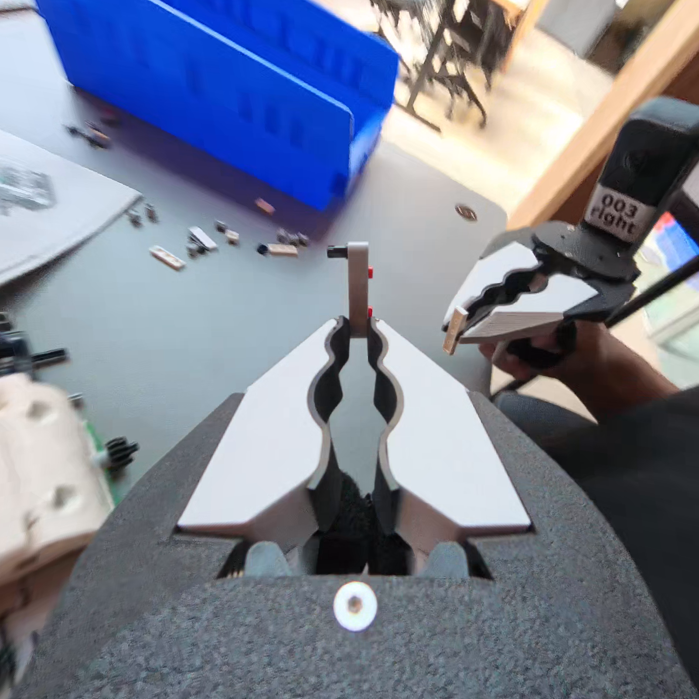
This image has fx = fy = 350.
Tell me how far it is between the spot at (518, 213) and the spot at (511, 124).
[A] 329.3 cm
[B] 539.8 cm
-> [A]
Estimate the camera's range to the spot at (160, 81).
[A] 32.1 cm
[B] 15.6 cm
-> [A]
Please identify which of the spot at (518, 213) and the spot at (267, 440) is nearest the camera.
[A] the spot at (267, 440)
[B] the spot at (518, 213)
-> [A]
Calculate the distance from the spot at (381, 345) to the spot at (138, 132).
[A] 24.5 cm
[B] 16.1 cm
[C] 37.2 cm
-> [C]
